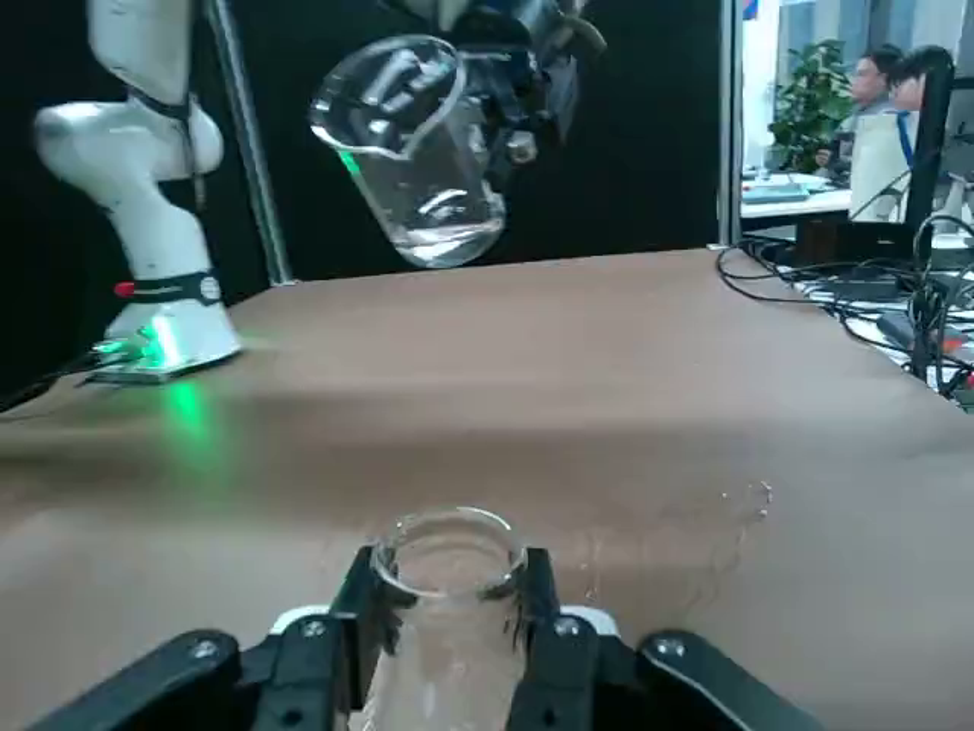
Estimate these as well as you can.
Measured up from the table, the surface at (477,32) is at thirty-four centimetres.
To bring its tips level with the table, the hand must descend seventeen centimetres.
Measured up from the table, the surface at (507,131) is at twenty-eight centimetres.
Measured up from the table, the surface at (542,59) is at thirty-three centimetres.
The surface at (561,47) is thirty-three centimetres above the table.
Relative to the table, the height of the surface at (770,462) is zero centimetres.
